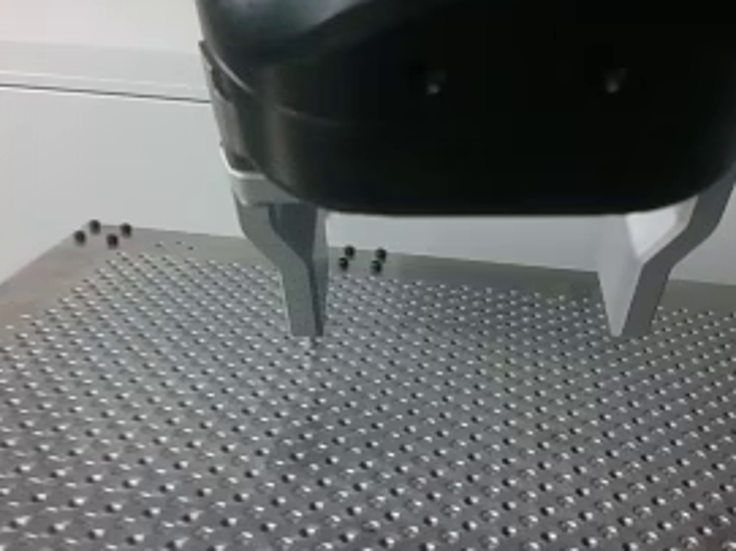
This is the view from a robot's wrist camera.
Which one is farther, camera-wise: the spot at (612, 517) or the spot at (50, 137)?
spot at (50, 137)

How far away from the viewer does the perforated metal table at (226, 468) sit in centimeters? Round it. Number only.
46

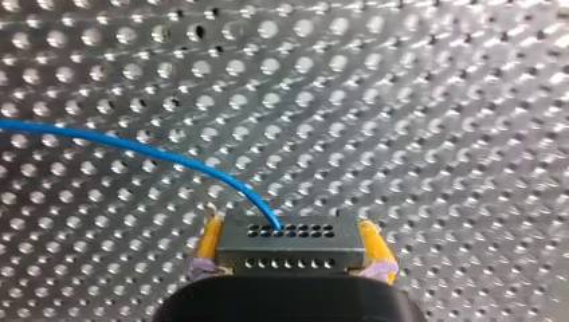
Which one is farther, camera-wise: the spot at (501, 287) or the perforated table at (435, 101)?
spot at (501, 287)

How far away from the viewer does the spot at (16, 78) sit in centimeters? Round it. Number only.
23

